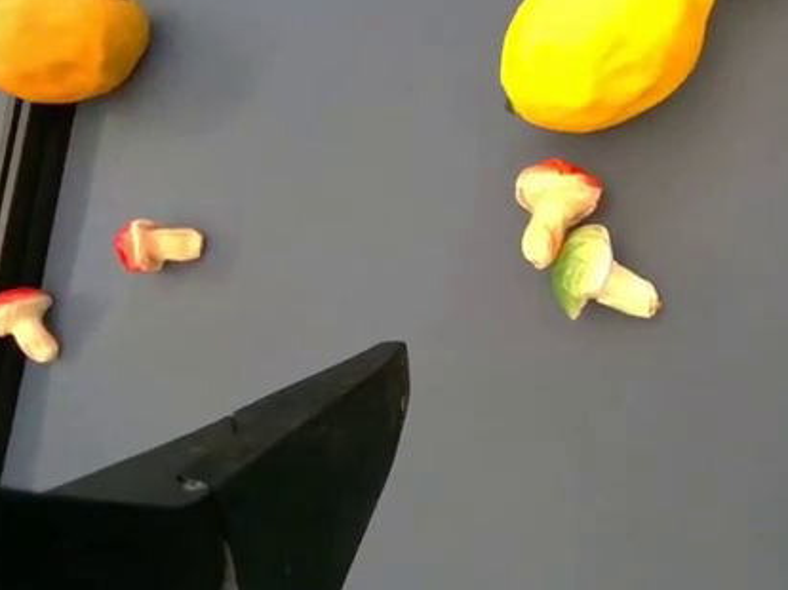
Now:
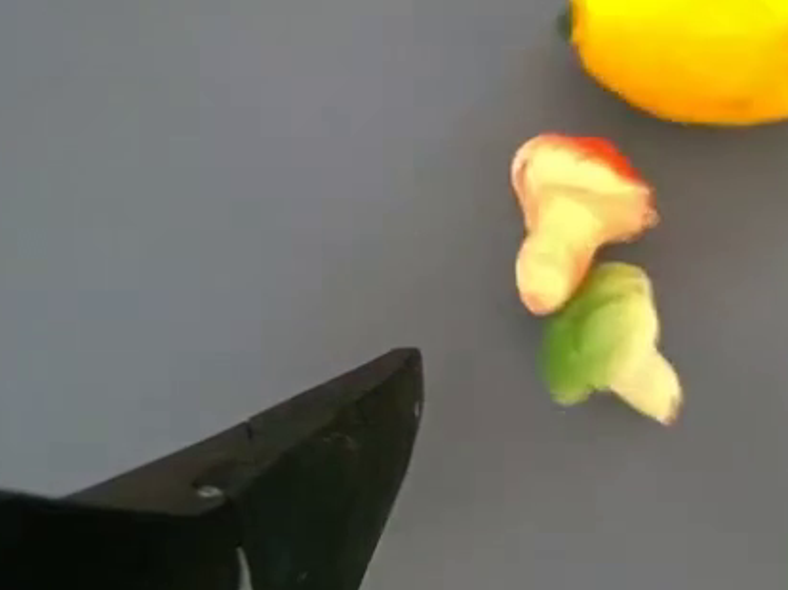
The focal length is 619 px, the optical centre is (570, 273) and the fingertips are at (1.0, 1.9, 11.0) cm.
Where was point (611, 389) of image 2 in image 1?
[601, 302]
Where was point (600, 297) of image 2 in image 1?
[570, 247]
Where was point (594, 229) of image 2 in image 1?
[561, 210]
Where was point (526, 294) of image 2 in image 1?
[530, 259]
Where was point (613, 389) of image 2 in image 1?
[601, 302]
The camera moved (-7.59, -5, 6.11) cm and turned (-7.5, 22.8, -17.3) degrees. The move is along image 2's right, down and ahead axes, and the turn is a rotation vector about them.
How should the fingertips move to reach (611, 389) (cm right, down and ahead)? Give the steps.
Match in image 1: (601, 302)
Lens distortion: small
Corrected for the turn = (601, 302) rotated by (7.5, -22.8, 17.3) degrees = (351, 190)
Parallax in x = 351 - 611 = -260 px
Pixels from centre = 351 - 570 = -219 px
Depth = (focal length * move right - pixels from centre * move ahead) / parallax = (619 * (-7.59) - (-219) * 6.11) / (-260) = (-4698.21 - (-1338.09)) / (-260) = -3360.12 / (-260) = 12.9 cm
Right of the camera = (x - centre x) * depth / focal length = (611 - 570) * 12.9 / 619 = 0.9 cm
Down from the camera = (y - centre y) * depth / focal length = (389 - 273) * 12.9 / 619 = 2.4 cm
From the fingertips = (right, down, depth) - fingertips = (0.9, 2.4, 12.9) - (1.0, 1.9, 11.0) = (-0.1, 0.5, 1.9) cm
Between the fingers? no
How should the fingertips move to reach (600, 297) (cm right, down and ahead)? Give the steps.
Match in image 1: (570, 247)
Lens distortion: small
Corrected for the turn = (570, 247) rotated by (7.5, -22.8, 17.3) degrees = (334, 121)
Parallax in x = 334 - 600 = -266 px
Pixels from centre = 334 - 570 = -236 px
Depth = (focal length * move right - pixels from centre * move ahead) / parallax = (619 * (-7.59) - (-236) * 6.11) / (-266) = (-4698.21 - (-1441.96)) / (-266) = -3256.25 / (-266) = 12.2 cm
Right of the camera = (x - centre x) * depth / focal length = (600 - 570) * 12.2 / 619 = 0.6 cm
Down from the camera = (y - centre y) * depth / focal length = (297 - 273) * 12.2 / 619 = 0.5 cm
From the fingertips = (right, down, depth) - fingertips = (0.6, 0.5, 12.2) - (1.0, 1.9, 11.0) = (-0.4, -1.4, 1.2) cm
Between the fingers? no
